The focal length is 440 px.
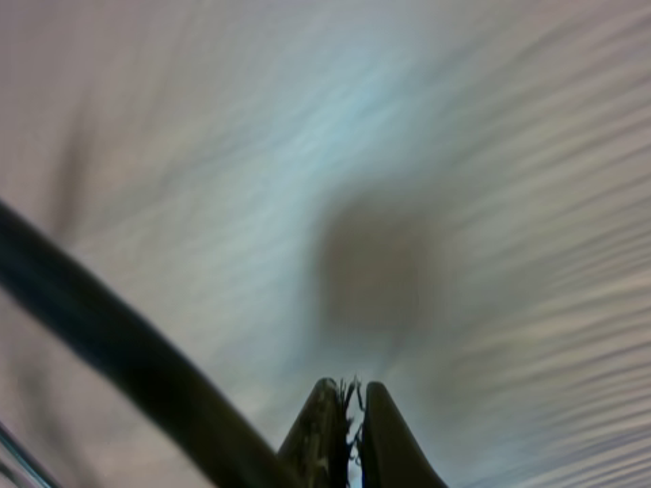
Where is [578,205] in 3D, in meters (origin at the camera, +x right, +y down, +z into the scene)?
(0.109, -0.017, 0.181)

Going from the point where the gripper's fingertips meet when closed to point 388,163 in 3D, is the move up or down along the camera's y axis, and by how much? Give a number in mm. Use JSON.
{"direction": "up", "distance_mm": 69}

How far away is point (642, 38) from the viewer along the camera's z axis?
0.170 metres

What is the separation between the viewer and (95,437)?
0.217m

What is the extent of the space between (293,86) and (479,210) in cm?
9.5

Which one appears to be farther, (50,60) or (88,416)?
(88,416)

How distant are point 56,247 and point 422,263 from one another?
0.537 feet

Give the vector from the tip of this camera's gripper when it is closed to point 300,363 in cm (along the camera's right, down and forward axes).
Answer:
(-1.9, 2.0, 10.8)

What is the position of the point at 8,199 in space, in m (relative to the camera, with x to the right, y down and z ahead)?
(-0.140, -0.020, 0.205)

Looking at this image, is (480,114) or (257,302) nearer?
(480,114)

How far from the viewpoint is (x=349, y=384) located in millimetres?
201

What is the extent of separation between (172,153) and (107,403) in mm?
120

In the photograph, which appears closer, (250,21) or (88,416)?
(250,21)

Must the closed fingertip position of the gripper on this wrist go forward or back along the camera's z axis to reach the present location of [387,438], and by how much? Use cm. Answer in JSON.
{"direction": "back", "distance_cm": 2.7}

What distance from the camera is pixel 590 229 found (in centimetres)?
18.2

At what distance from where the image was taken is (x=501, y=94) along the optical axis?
0.178m

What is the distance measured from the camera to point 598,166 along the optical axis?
0.178 meters

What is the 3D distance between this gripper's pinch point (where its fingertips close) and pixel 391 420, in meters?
0.024

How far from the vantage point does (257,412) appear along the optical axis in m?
0.207

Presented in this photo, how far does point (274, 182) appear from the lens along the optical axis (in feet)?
0.633

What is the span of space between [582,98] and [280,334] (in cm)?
16.6

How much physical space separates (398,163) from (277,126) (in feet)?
0.176

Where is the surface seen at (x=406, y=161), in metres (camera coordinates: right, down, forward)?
(0.035, -0.035, 0.186)

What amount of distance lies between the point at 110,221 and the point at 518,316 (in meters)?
0.186

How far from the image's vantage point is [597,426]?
19.2 centimetres
